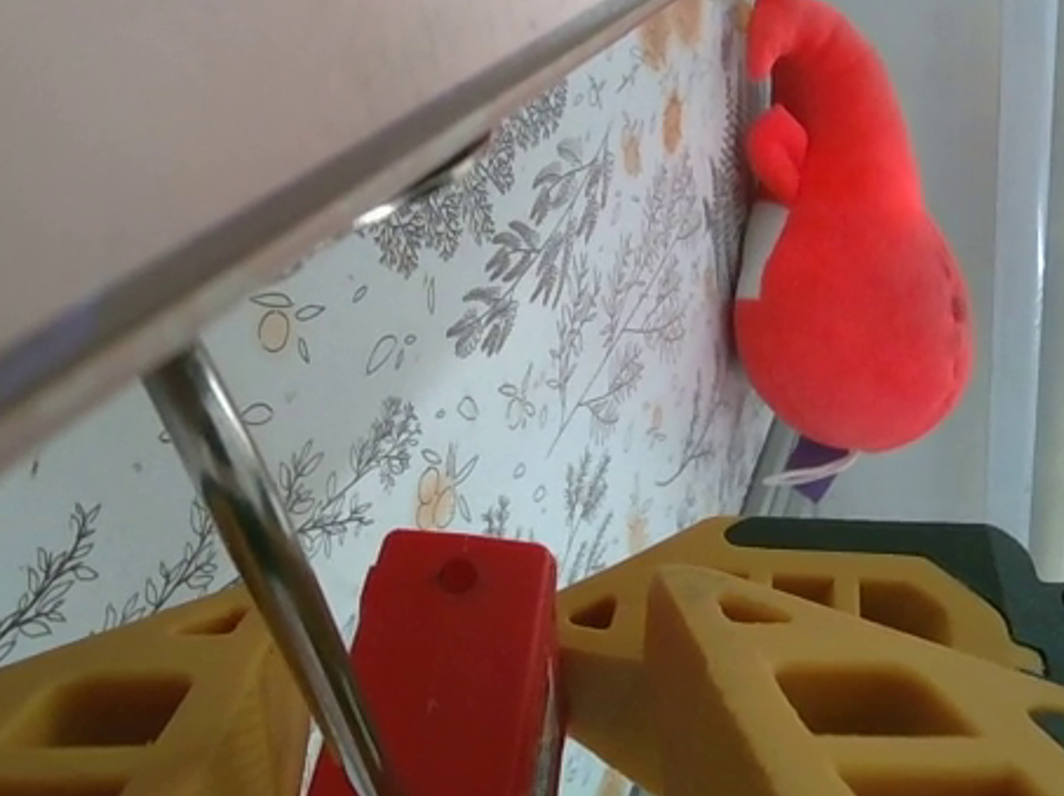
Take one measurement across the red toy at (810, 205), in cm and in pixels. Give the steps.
Real span: about 18.9 cm
Endpoints: (747, 33), (899, 445)
Apparent span = sqrt((899 - 747)^2 + (445 - 33)^2) = 439 px
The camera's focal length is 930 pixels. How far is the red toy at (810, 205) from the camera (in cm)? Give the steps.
Distance = focal length * real span / apparent span = 930 * 18.9 / 439 = 40.0 cm
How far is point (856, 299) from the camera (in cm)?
38.2
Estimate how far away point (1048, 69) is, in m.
0.495
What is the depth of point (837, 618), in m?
0.077
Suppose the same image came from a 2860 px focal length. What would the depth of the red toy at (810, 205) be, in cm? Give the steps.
Distance = focal length * real span / apparent span = 2860 * 18.9 / 439 = 123.1 cm
